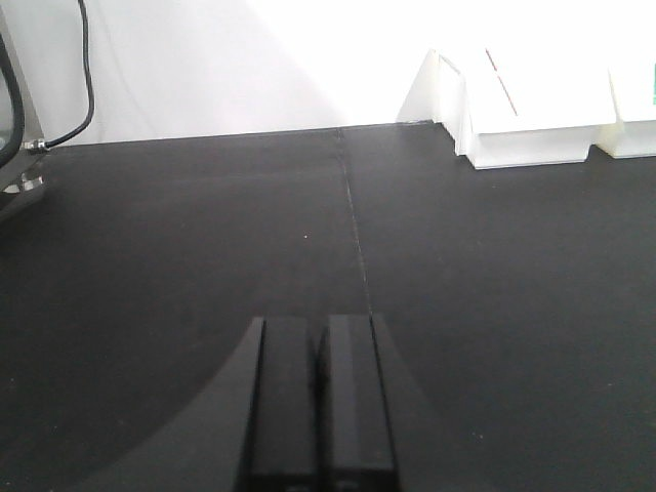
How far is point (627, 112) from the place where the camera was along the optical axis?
57.0cm

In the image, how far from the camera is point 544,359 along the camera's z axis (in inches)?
13.15

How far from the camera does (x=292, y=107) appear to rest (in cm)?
77.5

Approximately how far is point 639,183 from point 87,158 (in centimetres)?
70.4

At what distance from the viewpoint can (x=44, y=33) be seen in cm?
71.9

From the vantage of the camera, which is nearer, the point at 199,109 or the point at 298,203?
the point at 298,203

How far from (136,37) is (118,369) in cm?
53.4

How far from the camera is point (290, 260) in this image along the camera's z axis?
0.460 metres

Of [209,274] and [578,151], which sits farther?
[578,151]

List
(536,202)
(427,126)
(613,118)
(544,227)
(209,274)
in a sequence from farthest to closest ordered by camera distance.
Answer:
(427,126) > (613,118) > (536,202) > (544,227) > (209,274)

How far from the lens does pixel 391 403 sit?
84 mm

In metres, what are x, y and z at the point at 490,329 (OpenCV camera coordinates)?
(0.124, 0.075, 0.362)

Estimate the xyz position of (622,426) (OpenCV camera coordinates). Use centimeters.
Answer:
(17.1, 11.4, 28.5)

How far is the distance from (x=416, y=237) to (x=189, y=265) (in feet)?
0.700

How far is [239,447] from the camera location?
71 millimetres

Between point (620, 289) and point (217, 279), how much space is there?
323 mm

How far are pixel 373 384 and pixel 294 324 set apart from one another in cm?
2.6

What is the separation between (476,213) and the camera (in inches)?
20.13

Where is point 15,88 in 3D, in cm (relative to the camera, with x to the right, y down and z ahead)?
(-35.7, -16.1, 60.7)

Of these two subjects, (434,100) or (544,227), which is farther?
(434,100)

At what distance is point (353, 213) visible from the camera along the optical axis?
530 millimetres

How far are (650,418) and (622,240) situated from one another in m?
0.207

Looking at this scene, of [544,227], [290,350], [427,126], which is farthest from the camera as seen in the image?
[427,126]
